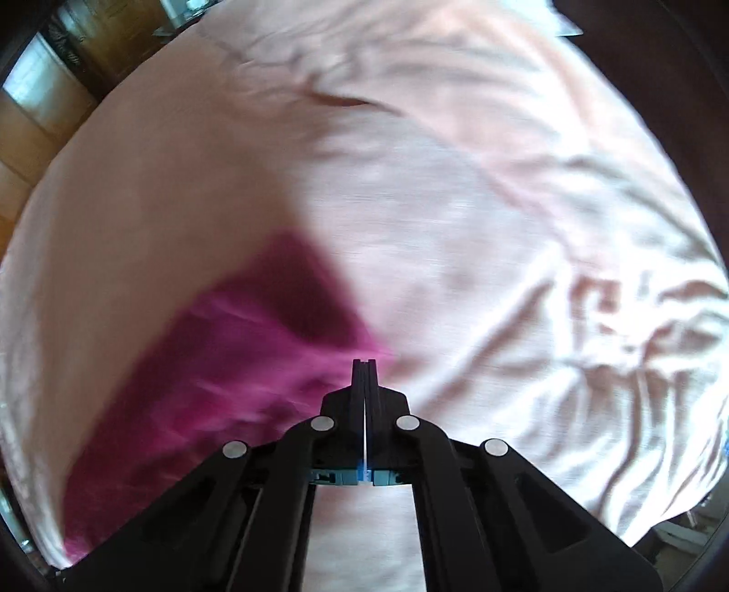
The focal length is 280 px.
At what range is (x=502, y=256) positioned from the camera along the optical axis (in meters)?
0.185

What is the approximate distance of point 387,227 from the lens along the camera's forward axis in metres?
0.183

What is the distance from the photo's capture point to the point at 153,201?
237mm

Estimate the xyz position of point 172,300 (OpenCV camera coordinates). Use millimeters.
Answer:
(-154, 0, 192)

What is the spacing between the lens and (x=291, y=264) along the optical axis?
19.1 cm

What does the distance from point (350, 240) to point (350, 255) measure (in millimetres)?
11

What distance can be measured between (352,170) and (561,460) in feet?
0.954

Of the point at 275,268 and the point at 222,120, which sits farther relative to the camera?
the point at 222,120

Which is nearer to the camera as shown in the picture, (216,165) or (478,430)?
(478,430)

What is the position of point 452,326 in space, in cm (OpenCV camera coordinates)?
(6.0, 1.7, 17.7)

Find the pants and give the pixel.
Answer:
(219,377)

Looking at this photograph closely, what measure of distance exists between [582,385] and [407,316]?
0.555ft

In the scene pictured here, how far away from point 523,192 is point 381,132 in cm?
12.3

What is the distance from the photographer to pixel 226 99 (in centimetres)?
28.1

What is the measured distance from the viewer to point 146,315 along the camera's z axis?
190mm

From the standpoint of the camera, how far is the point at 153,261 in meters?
0.202

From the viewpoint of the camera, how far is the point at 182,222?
212 mm

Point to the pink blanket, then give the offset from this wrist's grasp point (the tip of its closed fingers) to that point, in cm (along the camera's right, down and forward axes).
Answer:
(501, 205), offset (10.8, -11.0, 6.0)
